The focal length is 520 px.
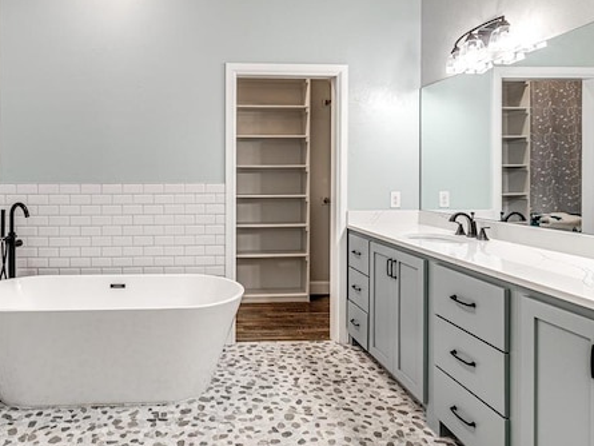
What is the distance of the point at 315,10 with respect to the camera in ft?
12.8

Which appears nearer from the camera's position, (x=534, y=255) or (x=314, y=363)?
(x=534, y=255)

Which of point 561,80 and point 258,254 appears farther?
point 258,254

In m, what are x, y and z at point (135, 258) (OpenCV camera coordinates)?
(-1.19, 0.26, 3.77)

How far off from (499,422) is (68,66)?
11.1 feet

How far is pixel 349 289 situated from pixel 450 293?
5.22ft

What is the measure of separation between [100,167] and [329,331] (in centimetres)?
221

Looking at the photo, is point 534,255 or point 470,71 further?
point 470,71

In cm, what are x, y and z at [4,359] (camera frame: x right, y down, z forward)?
(-154, 72, 267)

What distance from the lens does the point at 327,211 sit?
18.9ft

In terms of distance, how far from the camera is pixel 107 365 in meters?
2.77

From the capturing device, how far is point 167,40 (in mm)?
3708

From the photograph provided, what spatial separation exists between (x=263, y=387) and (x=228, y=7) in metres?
2.66

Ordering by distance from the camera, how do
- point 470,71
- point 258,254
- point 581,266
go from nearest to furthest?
1. point 581,266
2. point 470,71
3. point 258,254

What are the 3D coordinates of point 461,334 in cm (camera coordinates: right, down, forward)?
(71, 49, 238)

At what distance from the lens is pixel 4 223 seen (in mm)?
3441

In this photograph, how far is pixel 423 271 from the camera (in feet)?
8.96

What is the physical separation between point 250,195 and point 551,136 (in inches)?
127

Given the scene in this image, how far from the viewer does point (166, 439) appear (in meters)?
2.52

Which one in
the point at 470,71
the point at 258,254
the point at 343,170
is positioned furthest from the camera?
the point at 258,254

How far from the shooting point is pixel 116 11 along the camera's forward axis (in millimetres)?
3624

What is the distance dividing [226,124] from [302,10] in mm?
1034

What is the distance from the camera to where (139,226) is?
3760 millimetres
